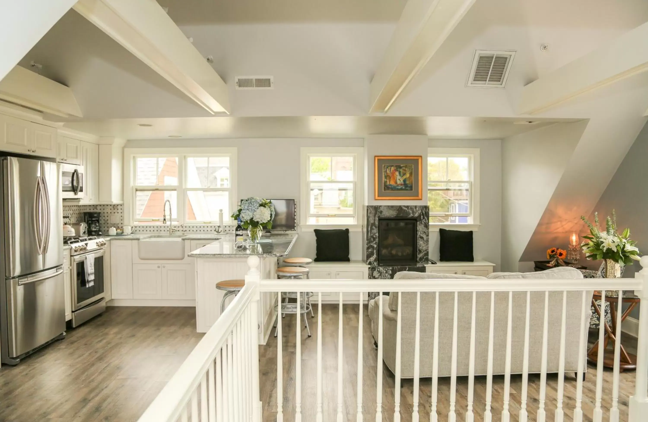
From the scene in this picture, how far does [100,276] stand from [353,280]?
4481 millimetres

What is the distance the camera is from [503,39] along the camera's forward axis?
384 cm

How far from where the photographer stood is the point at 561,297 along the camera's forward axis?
316 cm

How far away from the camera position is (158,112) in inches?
166

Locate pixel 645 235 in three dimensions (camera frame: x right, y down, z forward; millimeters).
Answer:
(3572, 267, 4512)

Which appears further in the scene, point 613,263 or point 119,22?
point 613,263

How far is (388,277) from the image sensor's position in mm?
5898

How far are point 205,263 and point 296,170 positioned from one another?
2420 millimetres

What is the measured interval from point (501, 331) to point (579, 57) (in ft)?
8.71

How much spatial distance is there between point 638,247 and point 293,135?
4.44m

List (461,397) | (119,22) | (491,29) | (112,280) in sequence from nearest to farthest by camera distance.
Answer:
1. (119,22)
2. (461,397)
3. (491,29)
4. (112,280)

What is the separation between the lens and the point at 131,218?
633cm

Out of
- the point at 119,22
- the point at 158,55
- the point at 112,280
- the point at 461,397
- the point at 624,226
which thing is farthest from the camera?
the point at 112,280

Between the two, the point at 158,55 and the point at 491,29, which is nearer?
the point at 158,55

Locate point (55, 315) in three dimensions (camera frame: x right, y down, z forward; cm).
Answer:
(-281, 110, 425)

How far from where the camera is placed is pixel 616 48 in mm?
2990

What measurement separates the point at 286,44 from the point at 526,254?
14.6ft

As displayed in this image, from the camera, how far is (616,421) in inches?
91.0

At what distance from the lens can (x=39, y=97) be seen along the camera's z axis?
12.3 ft

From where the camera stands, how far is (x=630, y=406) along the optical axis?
2.38 meters

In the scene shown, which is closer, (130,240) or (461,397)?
(461,397)

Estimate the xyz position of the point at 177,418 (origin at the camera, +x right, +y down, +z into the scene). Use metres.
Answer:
(-0.34, 0.48, 0.93)

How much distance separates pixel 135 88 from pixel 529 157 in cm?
488
